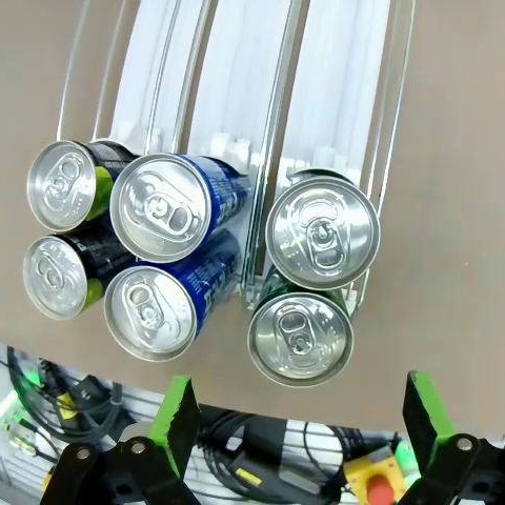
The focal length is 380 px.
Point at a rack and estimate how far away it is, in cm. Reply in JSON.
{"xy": [263, 167], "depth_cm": 29.3}
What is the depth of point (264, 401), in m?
0.35
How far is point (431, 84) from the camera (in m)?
0.28
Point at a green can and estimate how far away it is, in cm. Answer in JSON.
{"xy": [301, 331], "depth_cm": 18.1}
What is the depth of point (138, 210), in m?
0.17
